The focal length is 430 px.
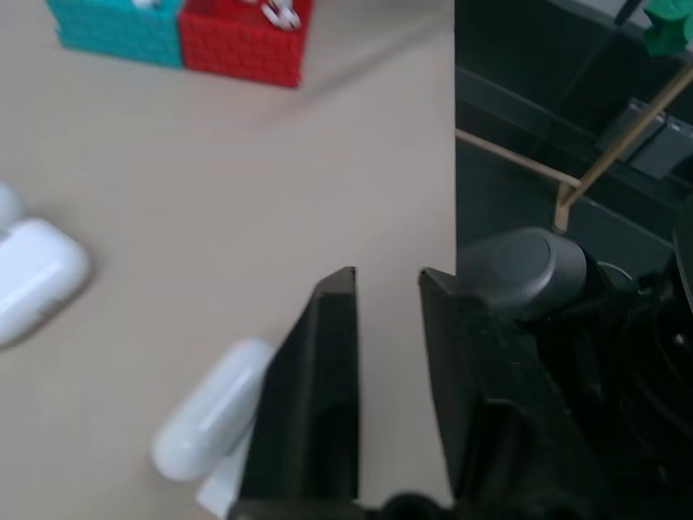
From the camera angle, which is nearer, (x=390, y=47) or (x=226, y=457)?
(x=226, y=457)

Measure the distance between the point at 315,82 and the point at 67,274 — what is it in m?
0.185

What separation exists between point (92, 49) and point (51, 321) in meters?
0.176

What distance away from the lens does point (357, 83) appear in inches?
10.94

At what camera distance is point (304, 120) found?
9.83 inches

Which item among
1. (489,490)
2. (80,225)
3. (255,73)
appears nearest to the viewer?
(489,490)

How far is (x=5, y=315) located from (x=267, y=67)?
0.607ft

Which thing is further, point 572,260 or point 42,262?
point 572,260

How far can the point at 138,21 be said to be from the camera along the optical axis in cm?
23.2

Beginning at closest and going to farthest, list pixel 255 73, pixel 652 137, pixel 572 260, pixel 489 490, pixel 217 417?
pixel 489 490 → pixel 217 417 → pixel 255 73 → pixel 572 260 → pixel 652 137

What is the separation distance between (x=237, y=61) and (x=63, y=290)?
163mm

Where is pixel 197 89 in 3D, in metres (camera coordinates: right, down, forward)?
(-0.088, -0.102, 0.250)

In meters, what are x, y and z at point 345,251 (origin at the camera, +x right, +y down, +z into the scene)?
(0.000, -0.005, 0.200)

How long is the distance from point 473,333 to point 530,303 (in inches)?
12.66

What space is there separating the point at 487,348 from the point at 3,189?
0.605 ft

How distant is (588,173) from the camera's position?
3.747ft

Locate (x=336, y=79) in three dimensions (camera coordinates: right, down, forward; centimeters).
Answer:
(-0.7, -11.9, 27.7)

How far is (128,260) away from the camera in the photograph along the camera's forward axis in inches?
7.00

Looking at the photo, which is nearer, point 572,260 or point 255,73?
point 255,73

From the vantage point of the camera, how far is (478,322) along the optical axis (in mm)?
74

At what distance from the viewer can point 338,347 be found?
0.070 m

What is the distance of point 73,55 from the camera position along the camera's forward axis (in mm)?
247

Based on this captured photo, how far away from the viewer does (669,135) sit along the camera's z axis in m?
1.101
